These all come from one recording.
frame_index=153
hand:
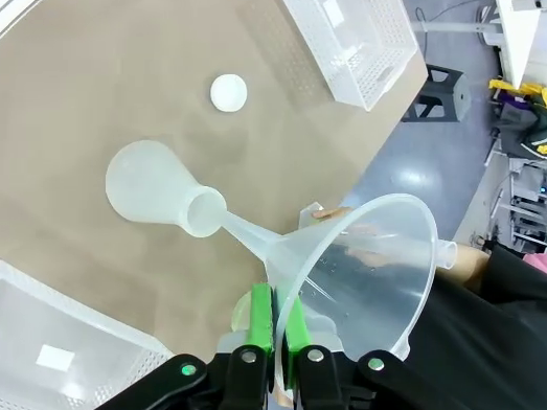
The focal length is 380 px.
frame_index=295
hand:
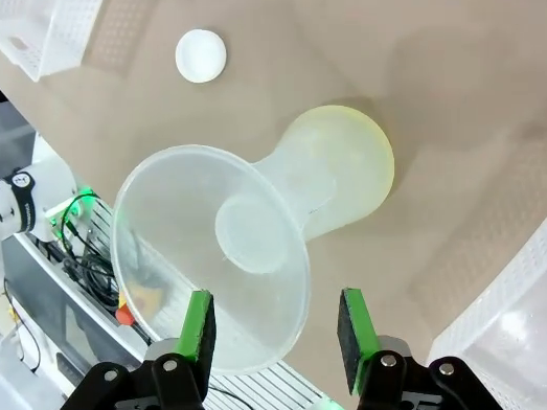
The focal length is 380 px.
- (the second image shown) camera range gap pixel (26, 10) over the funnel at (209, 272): 243 mm.
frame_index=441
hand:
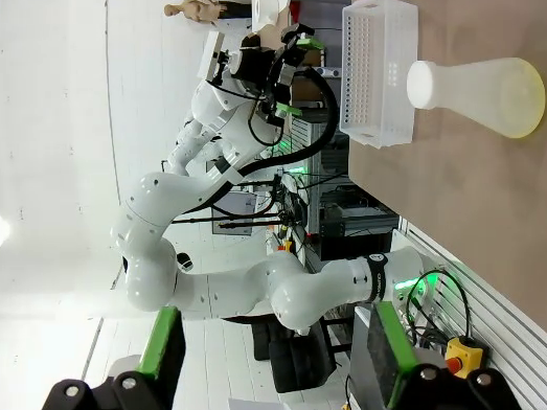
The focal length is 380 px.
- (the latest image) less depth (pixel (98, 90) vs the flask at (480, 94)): The flask at (480, 94).
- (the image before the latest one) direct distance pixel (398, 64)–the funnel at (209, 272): 223 mm.
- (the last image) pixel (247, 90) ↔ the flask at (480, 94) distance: 361 mm.
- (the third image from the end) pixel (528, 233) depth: 4860 mm.
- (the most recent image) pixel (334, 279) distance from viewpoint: 845 mm.
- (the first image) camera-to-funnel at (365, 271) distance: 182 mm.
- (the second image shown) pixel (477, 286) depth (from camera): 316 mm.
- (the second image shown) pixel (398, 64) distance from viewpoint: 286 mm.
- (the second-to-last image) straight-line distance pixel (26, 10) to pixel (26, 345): 1061 mm.
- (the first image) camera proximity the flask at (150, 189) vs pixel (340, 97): The flask at (150, 189).
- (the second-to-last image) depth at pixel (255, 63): 339 mm.
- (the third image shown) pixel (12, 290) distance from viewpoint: 3339 mm.
